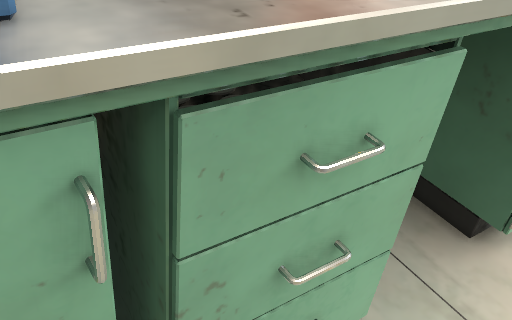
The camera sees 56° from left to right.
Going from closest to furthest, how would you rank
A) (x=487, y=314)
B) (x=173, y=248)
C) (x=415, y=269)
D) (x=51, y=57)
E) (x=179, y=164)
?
(x=51, y=57), (x=179, y=164), (x=173, y=248), (x=487, y=314), (x=415, y=269)

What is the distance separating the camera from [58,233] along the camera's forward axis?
48.3 cm

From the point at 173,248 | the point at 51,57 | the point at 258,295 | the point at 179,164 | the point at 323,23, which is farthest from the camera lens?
the point at 258,295

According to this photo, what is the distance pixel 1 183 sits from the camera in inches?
16.50

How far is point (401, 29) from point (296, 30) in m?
0.157

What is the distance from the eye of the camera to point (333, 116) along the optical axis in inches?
25.05

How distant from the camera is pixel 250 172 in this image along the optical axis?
602 millimetres

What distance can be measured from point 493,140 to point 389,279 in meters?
0.492

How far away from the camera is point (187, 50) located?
40.3cm

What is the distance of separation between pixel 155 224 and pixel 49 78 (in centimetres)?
31.5

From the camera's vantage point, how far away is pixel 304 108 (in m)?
0.594

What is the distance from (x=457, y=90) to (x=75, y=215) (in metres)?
1.249

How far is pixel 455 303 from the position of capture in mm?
1313

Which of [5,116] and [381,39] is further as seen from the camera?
[381,39]

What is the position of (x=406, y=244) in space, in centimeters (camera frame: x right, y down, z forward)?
(45.9, 25.8, 148.0)

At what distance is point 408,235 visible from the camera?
4.966ft

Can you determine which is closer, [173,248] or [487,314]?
[173,248]

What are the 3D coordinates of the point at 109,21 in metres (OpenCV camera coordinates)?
(-0.125, -0.118, 0.413)

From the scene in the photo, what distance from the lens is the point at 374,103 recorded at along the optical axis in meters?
0.673

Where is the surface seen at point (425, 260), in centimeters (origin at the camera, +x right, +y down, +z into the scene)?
(50.1, 29.7, 143.3)

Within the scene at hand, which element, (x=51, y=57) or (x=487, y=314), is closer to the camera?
(x=51, y=57)

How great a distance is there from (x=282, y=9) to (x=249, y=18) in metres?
0.049

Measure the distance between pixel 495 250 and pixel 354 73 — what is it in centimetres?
114.1
